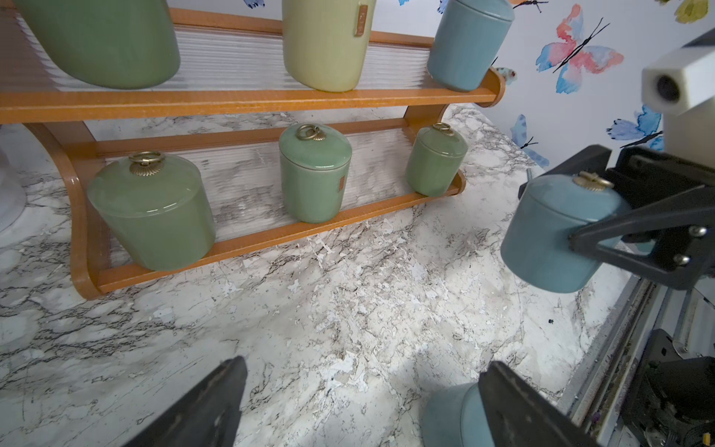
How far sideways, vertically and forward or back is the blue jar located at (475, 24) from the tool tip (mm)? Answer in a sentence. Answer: Go 120 millimetres to the right, 148 millimetres up and 263 millimetres forward.
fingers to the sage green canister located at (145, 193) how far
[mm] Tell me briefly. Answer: Something like 206 millimetres.
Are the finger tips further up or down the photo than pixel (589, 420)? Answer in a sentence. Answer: In the photo, the finger tips appear further up.
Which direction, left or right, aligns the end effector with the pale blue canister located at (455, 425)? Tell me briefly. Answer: Confirmed: right.
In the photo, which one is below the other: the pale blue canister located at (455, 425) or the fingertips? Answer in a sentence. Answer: The pale blue canister located at (455, 425) appears below the fingertips in the photo.
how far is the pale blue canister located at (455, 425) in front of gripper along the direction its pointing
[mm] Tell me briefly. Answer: The pale blue canister located at (455, 425): 49 millimetres.
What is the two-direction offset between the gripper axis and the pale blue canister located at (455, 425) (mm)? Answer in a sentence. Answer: The sideways and vertical offset from the gripper's axis to the pale blue canister located at (455, 425) is 75 millimetres to the right and 134 millimetres down.
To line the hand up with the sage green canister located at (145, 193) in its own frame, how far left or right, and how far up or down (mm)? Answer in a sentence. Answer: To center the sage green canister located at (145, 193) on the tool axis, the gripper moves 166 millimetres to the left and 23 millimetres up.
